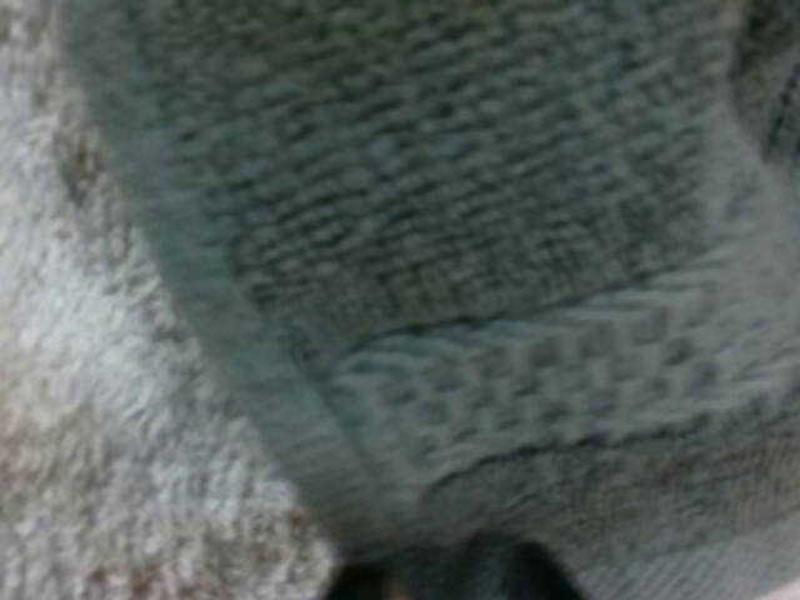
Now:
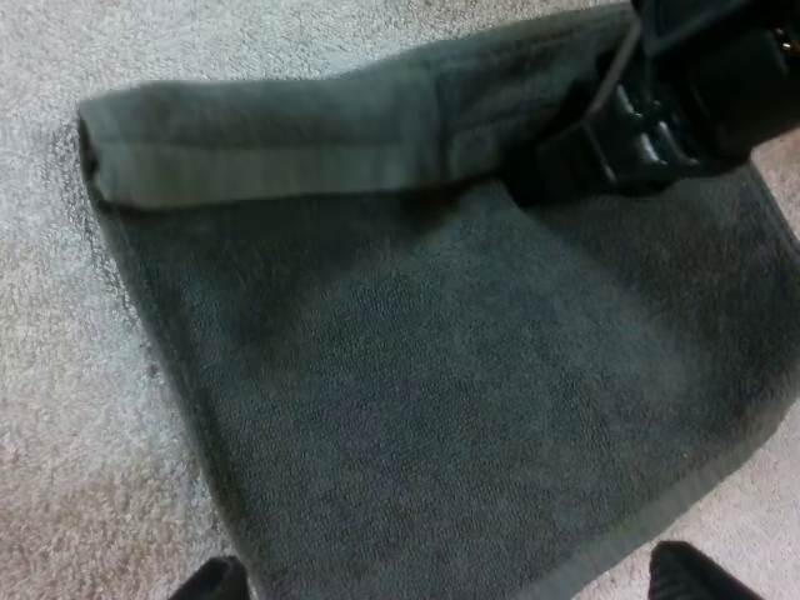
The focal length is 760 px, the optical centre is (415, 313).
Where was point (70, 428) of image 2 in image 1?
out of view
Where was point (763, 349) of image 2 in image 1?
out of view
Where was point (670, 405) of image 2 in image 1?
out of view
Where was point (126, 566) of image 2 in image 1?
out of view
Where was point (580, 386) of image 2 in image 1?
out of view
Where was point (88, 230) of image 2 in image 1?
out of view
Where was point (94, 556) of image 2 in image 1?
out of view
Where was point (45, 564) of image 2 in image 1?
out of view
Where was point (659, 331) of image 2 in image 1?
out of view
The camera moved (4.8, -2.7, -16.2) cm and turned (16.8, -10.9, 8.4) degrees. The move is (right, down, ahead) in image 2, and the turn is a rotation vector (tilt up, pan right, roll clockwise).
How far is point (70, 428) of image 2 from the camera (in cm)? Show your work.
In image 1: out of view, so can't triangulate
Depth ≈ 24.4 cm
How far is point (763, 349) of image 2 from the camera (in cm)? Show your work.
In image 1: out of view, so can't triangulate
Depth ≈ 34.4 cm
